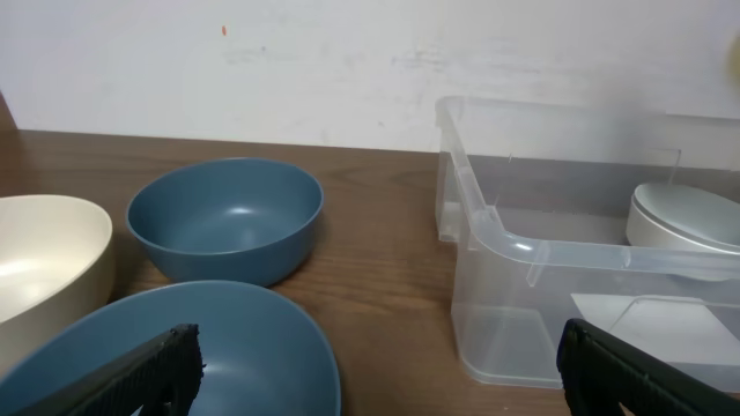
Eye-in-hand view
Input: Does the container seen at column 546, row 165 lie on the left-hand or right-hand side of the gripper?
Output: right
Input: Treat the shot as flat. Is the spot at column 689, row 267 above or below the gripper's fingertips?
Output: above
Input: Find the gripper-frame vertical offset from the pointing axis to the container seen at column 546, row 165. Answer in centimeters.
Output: 7.6 down
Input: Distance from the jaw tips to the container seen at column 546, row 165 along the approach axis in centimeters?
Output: 34.8
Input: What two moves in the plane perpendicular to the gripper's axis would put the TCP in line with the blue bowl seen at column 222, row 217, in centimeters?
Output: 16.1 left, then 11.3 down
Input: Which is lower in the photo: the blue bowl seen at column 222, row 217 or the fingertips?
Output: the fingertips
